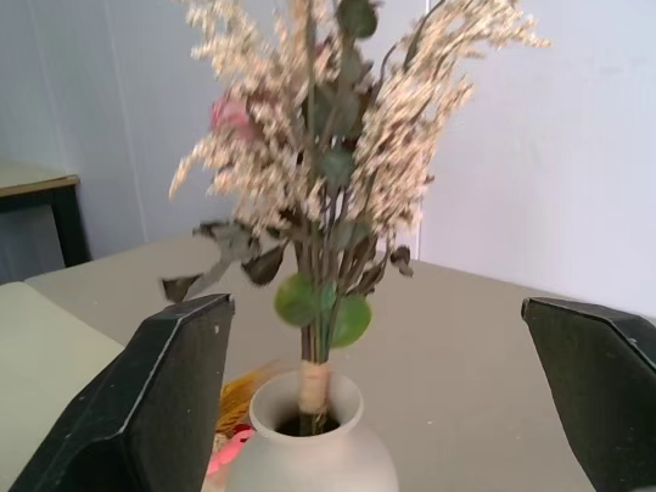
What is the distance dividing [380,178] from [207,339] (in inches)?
4.80

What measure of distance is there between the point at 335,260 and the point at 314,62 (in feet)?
0.257

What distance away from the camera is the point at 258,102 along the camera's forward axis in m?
0.190

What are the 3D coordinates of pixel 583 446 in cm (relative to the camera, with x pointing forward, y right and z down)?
(8.2, 4.5, 3.5)

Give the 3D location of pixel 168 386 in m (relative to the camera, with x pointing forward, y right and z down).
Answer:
(0.069, -0.023, 0.020)

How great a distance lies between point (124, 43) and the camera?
3.419ft

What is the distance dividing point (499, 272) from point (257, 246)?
0.545 metres

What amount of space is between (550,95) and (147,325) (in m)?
0.608

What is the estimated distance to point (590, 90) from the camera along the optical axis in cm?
54.6

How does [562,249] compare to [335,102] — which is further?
[562,249]

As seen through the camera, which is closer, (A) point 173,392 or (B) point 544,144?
(A) point 173,392

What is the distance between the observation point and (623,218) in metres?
0.559

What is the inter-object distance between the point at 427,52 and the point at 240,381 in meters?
0.302

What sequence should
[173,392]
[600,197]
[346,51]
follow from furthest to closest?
[600,197] > [346,51] > [173,392]

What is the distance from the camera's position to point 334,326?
0.715 ft

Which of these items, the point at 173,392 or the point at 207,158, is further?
the point at 207,158

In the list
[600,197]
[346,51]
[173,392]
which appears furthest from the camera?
[600,197]

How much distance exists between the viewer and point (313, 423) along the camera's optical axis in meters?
0.228

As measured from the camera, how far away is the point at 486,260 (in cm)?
67.9

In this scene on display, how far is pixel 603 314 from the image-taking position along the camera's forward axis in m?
0.077

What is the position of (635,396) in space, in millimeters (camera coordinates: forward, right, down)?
(68, 45, 22)

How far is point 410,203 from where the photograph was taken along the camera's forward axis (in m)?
0.208

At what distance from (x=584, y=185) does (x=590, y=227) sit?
0.052 metres
